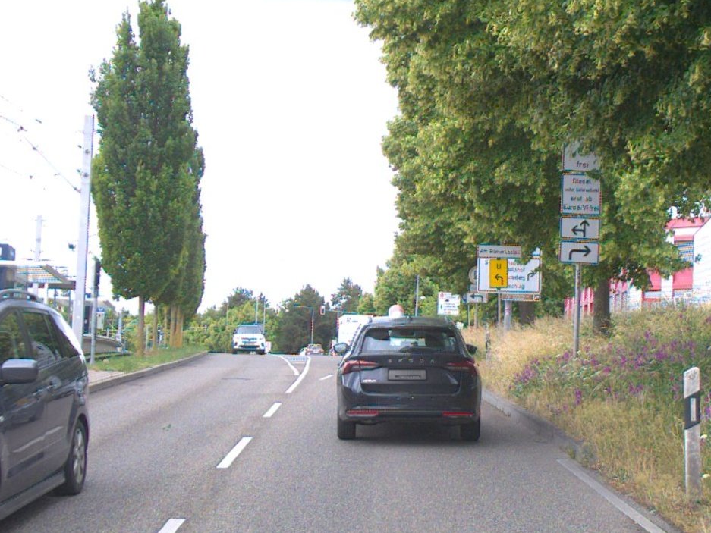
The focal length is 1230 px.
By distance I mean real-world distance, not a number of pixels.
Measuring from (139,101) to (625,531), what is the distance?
35.6 m

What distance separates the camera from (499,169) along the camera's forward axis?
86.7 feet

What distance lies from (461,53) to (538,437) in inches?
185

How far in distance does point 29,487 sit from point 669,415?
6.95 meters

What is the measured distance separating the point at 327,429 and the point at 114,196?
27333mm

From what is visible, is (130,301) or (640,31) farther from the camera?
(130,301)

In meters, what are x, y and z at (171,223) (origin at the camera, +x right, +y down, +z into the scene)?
(-6.25, -1.41, 42.06)

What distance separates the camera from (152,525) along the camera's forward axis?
29.0 ft

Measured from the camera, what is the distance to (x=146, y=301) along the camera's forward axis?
43068mm

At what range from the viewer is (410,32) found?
14.5m

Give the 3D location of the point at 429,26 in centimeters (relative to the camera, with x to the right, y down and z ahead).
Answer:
(84, -262, 1414)

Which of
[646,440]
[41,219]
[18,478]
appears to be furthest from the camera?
[41,219]

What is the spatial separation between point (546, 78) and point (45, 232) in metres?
59.8

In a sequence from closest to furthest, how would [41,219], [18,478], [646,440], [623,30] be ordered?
1. [18,478]
2. [623,30]
3. [646,440]
4. [41,219]

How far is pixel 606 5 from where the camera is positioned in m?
10.9

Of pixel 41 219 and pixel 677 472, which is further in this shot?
pixel 41 219

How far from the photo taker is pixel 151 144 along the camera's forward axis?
138ft

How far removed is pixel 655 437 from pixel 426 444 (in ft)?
10.1

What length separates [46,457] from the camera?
9.03 meters

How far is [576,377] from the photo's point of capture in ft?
54.0

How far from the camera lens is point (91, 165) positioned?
38911 millimetres

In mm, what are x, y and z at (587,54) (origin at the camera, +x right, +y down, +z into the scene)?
(2299, -2003, 12137)

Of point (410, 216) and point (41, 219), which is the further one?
point (41, 219)
